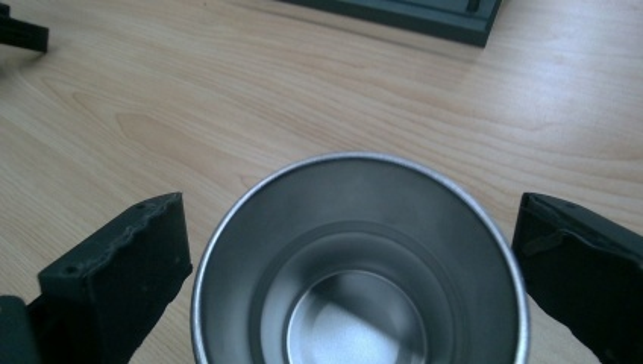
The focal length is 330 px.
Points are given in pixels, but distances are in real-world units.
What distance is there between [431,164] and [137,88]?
9.50 inches

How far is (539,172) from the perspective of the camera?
0.187 m

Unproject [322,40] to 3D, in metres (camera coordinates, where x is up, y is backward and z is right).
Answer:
(0.122, -0.284, 0.001)

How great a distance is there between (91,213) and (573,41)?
36.1 cm

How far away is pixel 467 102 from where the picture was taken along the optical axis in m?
0.224

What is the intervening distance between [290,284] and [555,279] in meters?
0.068

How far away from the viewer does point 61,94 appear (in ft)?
0.916

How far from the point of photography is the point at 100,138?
0.795 ft

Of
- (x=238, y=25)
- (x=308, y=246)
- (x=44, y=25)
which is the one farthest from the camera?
(x=44, y=25)

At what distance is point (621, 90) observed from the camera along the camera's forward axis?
0.708 ft

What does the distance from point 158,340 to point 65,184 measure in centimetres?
13.6

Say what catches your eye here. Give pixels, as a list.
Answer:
- steel cup (357, 266)

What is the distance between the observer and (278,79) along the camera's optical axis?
10.20 inches

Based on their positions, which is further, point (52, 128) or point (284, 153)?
point (52, 128)

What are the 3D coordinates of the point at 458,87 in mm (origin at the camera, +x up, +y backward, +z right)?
(67, -234, 98)

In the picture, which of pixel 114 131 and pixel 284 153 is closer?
pixel 284 153

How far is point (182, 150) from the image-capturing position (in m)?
0.226

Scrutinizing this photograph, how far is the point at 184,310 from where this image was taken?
6.40 inches
